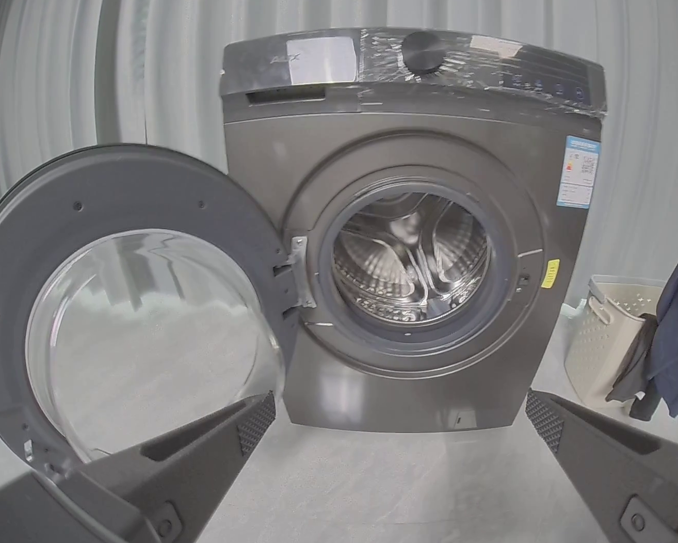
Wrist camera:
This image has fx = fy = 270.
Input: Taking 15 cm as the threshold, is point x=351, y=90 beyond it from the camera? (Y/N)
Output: Y
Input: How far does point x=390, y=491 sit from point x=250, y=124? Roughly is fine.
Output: About 76 cm, straight-line.
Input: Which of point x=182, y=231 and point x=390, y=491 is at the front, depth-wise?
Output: Point x=182, y=231.
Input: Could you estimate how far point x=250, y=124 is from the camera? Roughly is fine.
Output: Its depth is about 37 cm.
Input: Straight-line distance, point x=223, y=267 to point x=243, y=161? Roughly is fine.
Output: Somewhere around 17 cm.
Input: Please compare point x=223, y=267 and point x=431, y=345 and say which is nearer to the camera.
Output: Point x=223, y=267.
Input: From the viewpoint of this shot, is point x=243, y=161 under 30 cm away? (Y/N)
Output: N
